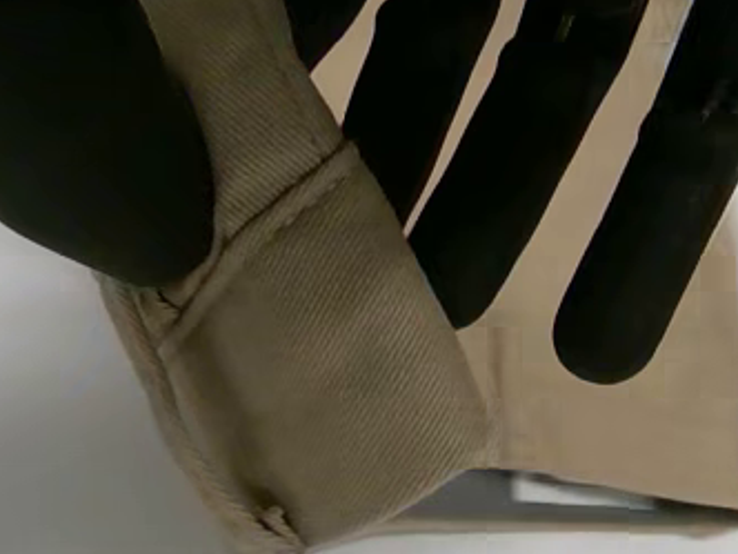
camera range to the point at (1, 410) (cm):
22.6
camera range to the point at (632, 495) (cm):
34.6
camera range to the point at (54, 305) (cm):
24.4
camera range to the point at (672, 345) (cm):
39.1
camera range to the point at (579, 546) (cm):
32.1
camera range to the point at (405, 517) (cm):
28.2
